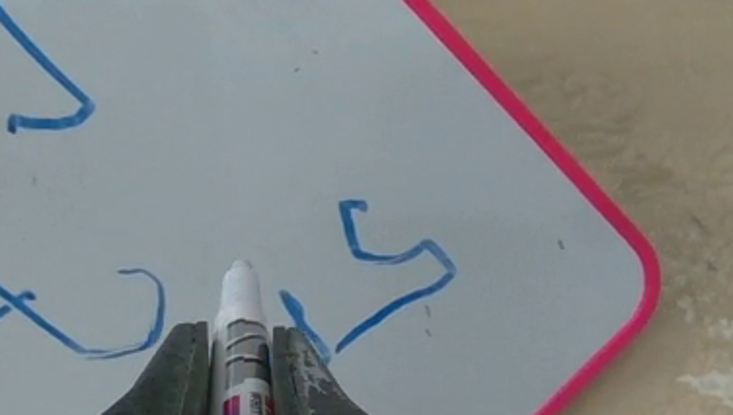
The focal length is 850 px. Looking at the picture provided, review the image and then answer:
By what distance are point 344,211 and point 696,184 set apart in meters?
0.16

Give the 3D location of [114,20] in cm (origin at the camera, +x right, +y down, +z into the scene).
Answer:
(-7.9, -5.9, 25.7)

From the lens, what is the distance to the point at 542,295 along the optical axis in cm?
29.4

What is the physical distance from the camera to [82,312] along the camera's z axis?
272mm

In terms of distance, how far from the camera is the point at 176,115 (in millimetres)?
266

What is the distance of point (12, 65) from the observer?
0.25 meters

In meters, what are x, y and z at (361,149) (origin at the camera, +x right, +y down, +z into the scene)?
(-0.003, -0.019, 0.275)

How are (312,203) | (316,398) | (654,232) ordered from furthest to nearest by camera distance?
1. (654,232)
2. (312,203)
3. (316,398)

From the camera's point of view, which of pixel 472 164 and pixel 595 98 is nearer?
pixel 472 164

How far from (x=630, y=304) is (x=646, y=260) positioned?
0.02 m

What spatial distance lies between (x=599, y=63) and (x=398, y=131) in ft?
0.48

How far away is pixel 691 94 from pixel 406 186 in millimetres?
153

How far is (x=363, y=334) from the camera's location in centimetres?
28.8

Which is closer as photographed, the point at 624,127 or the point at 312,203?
the point at 312,203

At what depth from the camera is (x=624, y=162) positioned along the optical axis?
1.200 feet

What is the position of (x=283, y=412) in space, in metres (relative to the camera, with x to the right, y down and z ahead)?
(-0.010, 0.025, 0.104)

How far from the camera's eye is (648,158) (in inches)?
14.29

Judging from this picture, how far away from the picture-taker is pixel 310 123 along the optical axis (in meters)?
0.27

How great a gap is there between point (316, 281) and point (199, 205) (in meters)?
0.05

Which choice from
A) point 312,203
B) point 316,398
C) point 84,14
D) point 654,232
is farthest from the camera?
point 654,232

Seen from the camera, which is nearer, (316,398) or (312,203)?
(316,398)

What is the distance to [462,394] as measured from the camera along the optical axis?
298 millimetres

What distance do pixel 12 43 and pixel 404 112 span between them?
0.412ft
